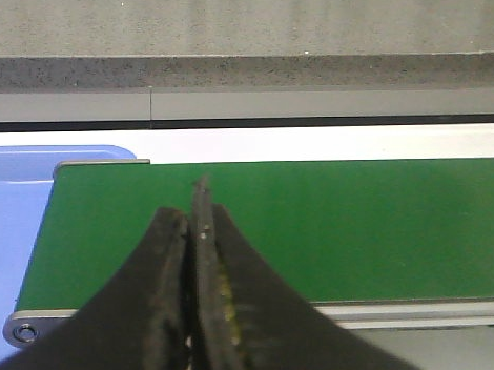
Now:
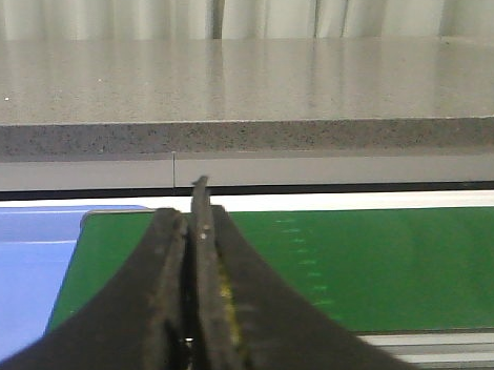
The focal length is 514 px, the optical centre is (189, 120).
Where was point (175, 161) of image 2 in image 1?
[151, 95]
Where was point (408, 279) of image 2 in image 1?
[377, 241]
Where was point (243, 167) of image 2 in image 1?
[221, 101]
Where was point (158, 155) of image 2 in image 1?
[134, 88]
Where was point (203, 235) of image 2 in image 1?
on the gripper
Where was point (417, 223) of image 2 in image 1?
[391, 176]
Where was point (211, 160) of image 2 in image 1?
[189, 94]
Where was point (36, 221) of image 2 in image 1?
[8, 161]
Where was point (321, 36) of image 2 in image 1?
out of view
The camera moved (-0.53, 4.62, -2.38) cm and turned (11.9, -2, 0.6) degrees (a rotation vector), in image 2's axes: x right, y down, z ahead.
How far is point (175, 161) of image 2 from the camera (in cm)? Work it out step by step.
In image 1: (151, 95)
Lens distortion: small
Corrected for the turn = (151, 95) rotated by (-11.9, 2, -0.6) degrees = (169, 203)
Shift in y = 203 − 161 = 42 px
Pixels from centre = 203 − 120 = 83 px
Depth = (focal length × move down − pixels from centre × move ahead) / shift = (514 × 4.62 − 83 × (-2.38)) / 42 = (2374.68 − (-197.54)) / 42 = 2572.22 / 42 = 61.2 cm
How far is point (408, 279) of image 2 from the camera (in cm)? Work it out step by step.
In image 1: (377, 241)
Lens distortion: small
Corrected for the turn = (377, 241) rotated by (-11.9, 2, -0.6) degrees = (415, 362)
Shift in y = 362 − 279 = 83 px
Pixels from centre = 362 − 120 = 242 px
Depth = (focal length × move down − pixels from centre × move ahead) / shift = (514 × 4.62 − 242 × (-2.38)) / 83 = (2374.68 − (-575.96)) / 83 = 2950.64 / 83 = 35.5 cm
